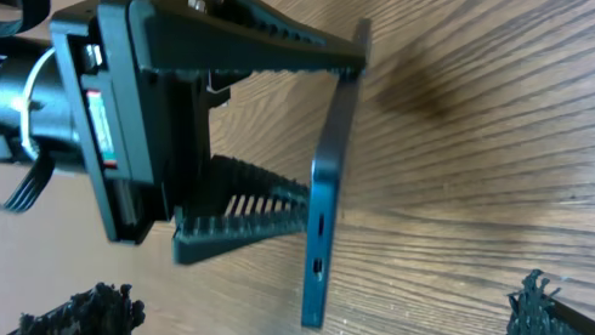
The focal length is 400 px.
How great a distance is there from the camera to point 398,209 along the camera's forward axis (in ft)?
0.850

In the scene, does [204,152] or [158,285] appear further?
[158,285]

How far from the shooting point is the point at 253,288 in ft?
1.394

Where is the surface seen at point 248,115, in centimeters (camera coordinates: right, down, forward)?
(-5.5, -5.8, 45.0)

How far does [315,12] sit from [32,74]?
250 millimetres

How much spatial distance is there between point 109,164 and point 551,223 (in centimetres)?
19.5

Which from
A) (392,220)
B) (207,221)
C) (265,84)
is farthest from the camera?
(265,84)

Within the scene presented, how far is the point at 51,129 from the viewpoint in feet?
0.504

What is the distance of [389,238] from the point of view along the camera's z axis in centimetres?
26.5

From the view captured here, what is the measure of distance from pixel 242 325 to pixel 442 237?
29.2 centimetres

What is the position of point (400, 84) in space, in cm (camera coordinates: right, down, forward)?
(7.0, -5.6, 26.2)

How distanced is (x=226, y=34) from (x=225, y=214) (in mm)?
97

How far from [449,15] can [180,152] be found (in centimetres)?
17.4

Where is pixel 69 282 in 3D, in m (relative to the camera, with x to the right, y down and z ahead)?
(-0.450, 0.228, 0.811)

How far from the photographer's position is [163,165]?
0.159m

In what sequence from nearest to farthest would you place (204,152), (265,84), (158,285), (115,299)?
(115,299)
(204,152)
(265,84)
(158,285)

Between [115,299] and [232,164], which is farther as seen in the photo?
[232,164]

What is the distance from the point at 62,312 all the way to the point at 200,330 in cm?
51.2

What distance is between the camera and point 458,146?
8.78 inches

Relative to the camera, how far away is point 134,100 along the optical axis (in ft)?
0.446

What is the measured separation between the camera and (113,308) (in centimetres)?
9.0

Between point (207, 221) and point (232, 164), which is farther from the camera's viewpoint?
point (232, 164)

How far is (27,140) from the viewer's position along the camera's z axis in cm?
15.6
